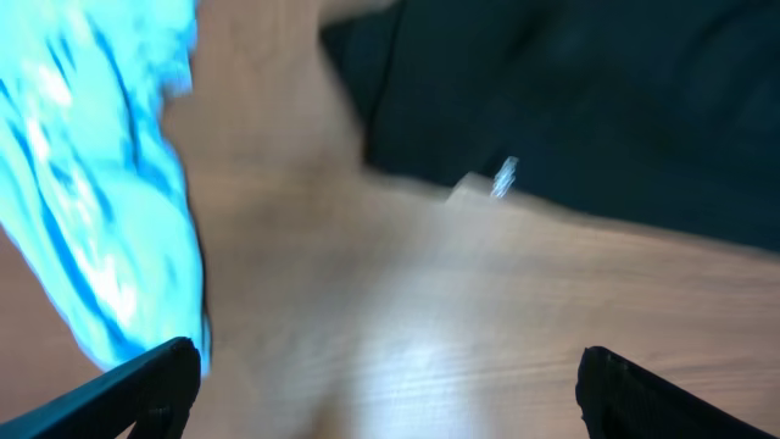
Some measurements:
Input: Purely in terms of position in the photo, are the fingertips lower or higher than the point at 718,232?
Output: Lower.
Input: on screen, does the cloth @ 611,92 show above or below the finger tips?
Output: Above.
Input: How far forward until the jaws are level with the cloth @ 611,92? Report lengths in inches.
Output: Approximately 12.0in.
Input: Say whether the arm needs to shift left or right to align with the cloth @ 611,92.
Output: Right.
